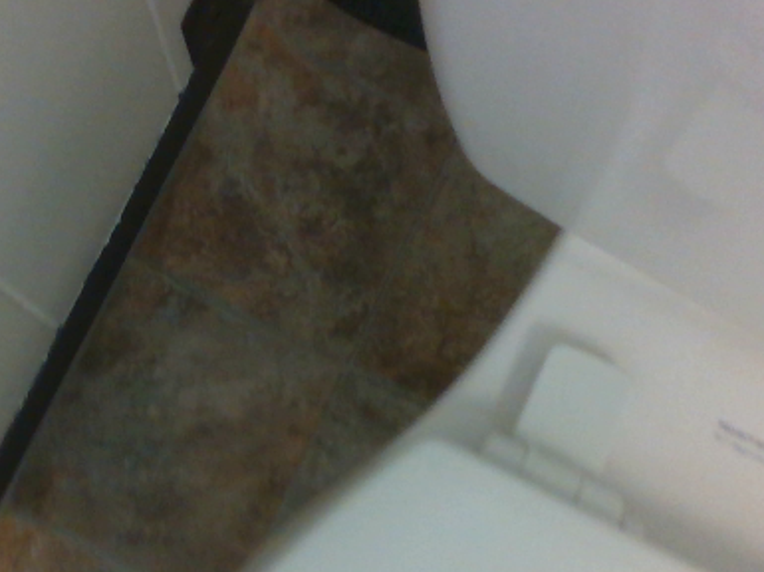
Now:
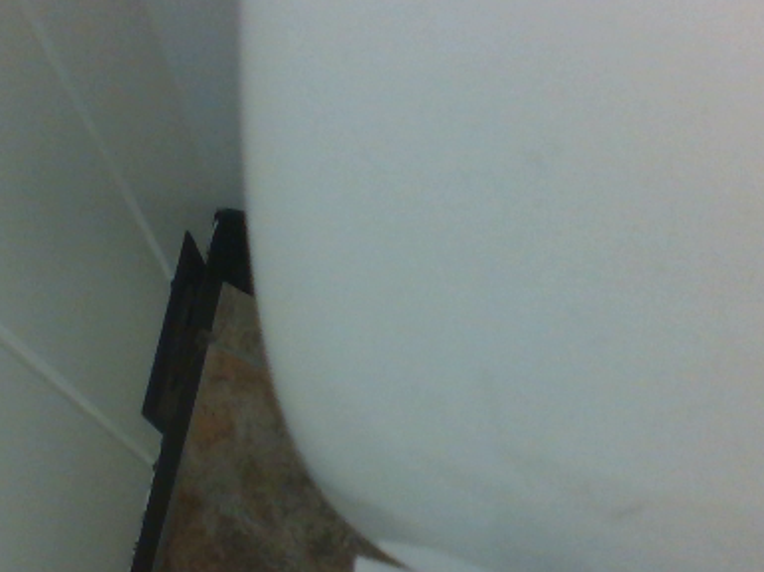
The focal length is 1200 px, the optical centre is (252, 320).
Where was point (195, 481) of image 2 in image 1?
[213, 142]
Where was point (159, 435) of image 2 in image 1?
[191, 67]
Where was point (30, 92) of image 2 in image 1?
out of view
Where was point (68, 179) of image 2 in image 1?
out of view
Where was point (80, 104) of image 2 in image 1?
out of view
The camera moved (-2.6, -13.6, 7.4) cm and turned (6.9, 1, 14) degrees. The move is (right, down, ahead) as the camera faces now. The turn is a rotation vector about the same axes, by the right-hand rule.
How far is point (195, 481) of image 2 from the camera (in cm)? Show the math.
Match in image 1: (213, 142)
Lens distortion: small
Without the rotation = (213, 142) rotated by (-6.9, -1, -14) degrees = (169, 303)
Parallax in y = 303 - 481 = -178 px
Pixels from centre = 303 - 320 = -17 px
Depth = (focal length × move down - pixels from centre × move ahead) / parallax = (1200 × (-13.6) - (-17) × 7.4) / (-178) = (-16320 - (-125.8)) / (-178) = -16194.2 / (-178) = 91.0 cm
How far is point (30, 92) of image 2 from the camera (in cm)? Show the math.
Match in image 1: out of view, so can't triangulate
Depth ≈ 54.0 cm
